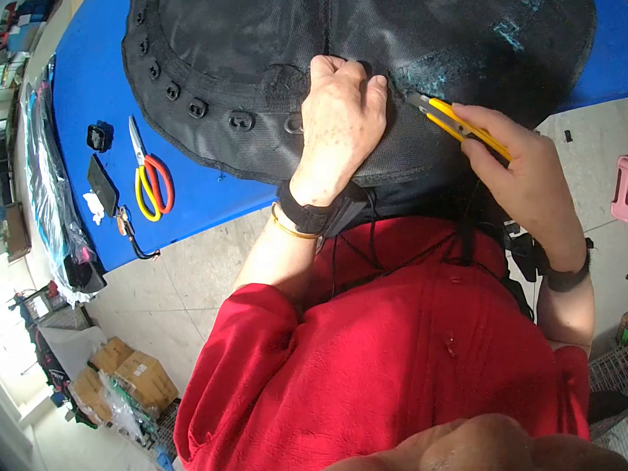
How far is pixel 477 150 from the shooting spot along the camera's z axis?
20.2cm

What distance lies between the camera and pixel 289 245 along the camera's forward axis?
29.7 centimetres

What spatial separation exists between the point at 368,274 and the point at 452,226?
14.0 cm

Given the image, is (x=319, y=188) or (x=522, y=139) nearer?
(x=522, y=139)

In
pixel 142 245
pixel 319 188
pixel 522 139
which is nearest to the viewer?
pixel 522 139

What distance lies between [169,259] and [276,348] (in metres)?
1.587

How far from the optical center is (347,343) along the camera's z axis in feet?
0.628

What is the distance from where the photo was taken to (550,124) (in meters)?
0.654

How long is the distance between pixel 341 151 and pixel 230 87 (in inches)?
7.59

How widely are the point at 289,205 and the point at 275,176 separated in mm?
78

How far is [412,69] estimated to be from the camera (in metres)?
0.243

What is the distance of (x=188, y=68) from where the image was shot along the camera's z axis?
0.327 metres

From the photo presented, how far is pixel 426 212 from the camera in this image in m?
0.362

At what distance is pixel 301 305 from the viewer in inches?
13.68

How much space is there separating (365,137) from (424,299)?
0.152 m

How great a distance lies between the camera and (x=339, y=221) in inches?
12.21

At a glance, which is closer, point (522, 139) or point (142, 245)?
point (522, 139)

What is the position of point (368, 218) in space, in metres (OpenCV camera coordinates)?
(0.079, -0.025, 0.383)

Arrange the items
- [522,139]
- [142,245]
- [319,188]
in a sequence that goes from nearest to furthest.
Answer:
1. [522,139]
2. [319,188]
3. [142,245]

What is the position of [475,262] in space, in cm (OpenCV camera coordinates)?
(22.3, 4.0, 31.9)

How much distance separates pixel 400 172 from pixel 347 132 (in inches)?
3.79

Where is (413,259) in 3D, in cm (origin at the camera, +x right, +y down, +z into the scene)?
(13.3, 3.4, 33.9)
